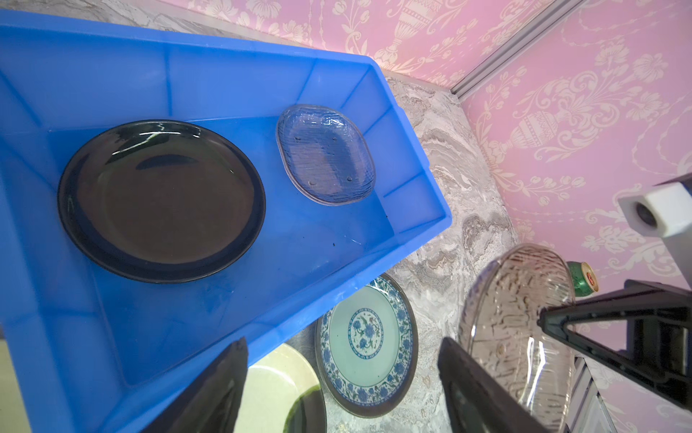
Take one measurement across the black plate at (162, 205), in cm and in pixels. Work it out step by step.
Physical size ≈ 14.2 cm
Opposite edges: (161, 120), (161, 282)
Size in the image = 282 - 120 = 162 px
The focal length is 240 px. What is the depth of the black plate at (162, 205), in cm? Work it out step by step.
Depth = focal length × physical size / size in the image = 240 × 14.2 / 162 = 21.0 cm
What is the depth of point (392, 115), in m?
0.34
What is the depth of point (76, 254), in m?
0.18
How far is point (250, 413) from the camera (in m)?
0.22
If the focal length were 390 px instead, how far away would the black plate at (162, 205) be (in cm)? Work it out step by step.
Depth = focal length × physical size / size in the image = 390 × 14.2 / 162 = 34.2 cm
